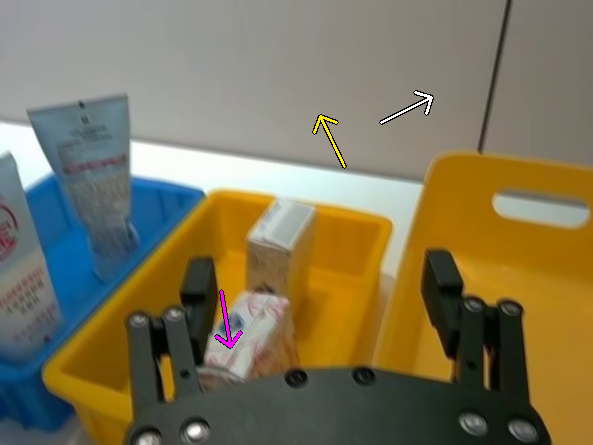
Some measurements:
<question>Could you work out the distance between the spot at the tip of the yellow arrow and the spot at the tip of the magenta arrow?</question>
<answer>The direct distance between the spot at the tip of the yellow arrow and the spot at the tip of the magenta arrow works out to 38.3cm.</answer>
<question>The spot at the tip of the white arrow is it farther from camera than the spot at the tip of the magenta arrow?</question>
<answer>Yes.</answer>
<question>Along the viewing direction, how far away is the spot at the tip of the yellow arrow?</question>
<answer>Relative to the camera, the spot at the tip of the yellow arrow sits at a depth of 58.5cm.</answer>
